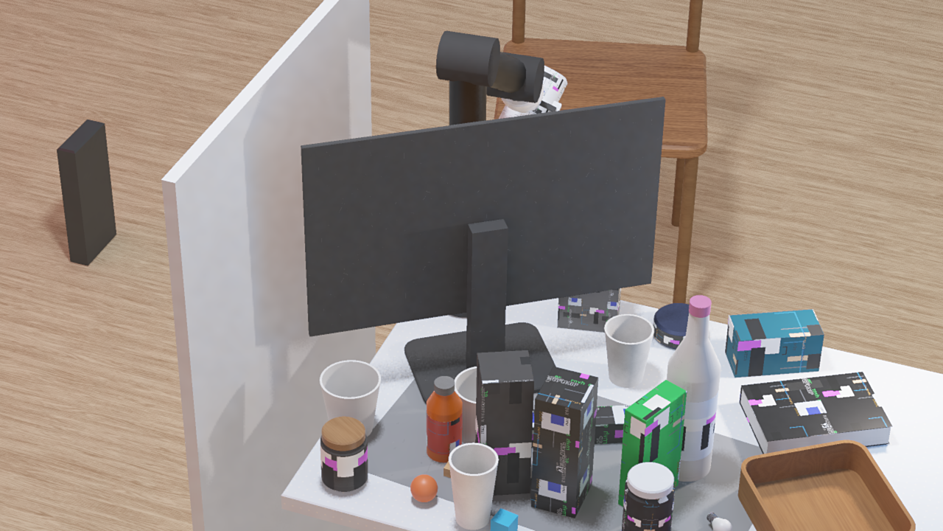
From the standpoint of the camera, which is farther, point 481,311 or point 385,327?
point 385,327

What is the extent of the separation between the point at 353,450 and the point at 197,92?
242.7 cm

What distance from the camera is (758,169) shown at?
498.2cm

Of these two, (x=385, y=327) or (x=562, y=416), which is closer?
(x=562, y=416)

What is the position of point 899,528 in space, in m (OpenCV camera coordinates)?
(0.607, 0.372, 2.943)

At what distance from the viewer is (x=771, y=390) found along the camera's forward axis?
3.165 metres

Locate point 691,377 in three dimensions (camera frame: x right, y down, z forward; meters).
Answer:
(0.311, 0.159, 2.937)

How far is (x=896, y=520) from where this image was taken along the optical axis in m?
2.951

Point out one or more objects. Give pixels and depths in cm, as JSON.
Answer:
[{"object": "cup", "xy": [351, 391], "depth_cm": 313.8}, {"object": "bottle", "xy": [443, 420], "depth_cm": 302.6}]

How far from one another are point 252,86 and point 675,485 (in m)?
0.841

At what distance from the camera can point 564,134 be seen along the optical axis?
9.975 feet

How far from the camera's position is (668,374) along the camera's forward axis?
296.6cm

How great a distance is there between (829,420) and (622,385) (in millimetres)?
325

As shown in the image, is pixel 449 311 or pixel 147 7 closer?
pixel 449 311

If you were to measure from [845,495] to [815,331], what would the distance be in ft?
1.009

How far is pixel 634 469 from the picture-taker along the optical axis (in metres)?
2.893

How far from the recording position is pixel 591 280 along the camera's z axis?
126.49 inches

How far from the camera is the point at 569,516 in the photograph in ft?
9.776
